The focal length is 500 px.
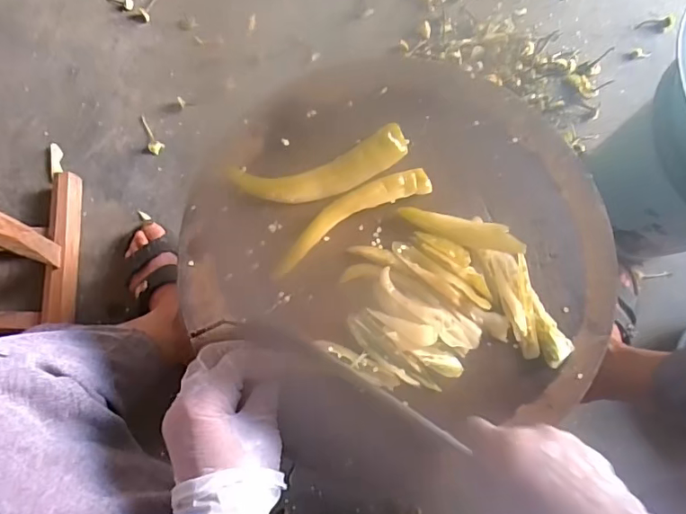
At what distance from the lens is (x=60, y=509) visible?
11.72 inches

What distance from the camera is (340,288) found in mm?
399

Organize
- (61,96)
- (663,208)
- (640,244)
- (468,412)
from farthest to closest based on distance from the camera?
(61,96) → (640,244) → (663,208) → (468,412)

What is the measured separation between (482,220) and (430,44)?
1.865 ft

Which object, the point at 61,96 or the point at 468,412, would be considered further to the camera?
the point at 61,96

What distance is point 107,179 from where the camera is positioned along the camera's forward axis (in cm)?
79.9

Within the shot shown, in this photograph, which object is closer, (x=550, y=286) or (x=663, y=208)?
(x=550, y=286)

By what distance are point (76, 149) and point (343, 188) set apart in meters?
0.60

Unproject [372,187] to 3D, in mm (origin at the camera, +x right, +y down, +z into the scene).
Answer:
(24, -56, 402)

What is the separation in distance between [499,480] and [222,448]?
160 millimetres

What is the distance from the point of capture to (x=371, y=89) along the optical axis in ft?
1.43

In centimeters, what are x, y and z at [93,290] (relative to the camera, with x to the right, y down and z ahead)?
(-37.9, 5.1, 76.0)

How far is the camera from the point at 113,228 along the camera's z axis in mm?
783

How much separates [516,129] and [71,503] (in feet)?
1.41

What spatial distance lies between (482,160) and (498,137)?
0.03 m

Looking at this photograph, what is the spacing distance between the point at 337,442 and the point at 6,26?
2.871ft

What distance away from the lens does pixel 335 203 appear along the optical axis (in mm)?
404

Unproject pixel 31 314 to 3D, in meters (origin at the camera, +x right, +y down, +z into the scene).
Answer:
(-0.447, 0.083, 0.717)

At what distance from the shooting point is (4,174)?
31.09 inches

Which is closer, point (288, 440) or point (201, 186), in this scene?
point (201, 186)

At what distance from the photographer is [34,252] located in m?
0.65

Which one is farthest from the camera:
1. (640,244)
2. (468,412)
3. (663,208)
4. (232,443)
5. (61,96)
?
(61,96)

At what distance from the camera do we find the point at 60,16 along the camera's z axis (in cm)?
84.8
